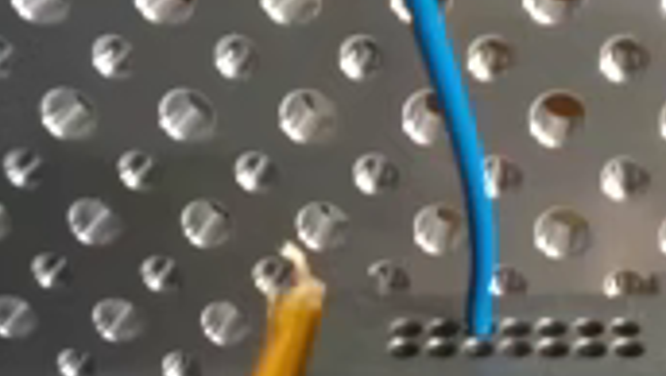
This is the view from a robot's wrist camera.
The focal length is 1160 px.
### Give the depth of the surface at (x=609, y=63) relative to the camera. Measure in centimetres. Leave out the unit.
17.1

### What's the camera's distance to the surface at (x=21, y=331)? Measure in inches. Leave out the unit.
8.8

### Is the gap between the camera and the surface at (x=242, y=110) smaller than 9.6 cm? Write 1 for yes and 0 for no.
0

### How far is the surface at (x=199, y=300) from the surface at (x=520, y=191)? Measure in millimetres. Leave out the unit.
62

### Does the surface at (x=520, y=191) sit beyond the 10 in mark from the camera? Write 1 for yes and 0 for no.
0

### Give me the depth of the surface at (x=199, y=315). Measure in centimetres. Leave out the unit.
21.2

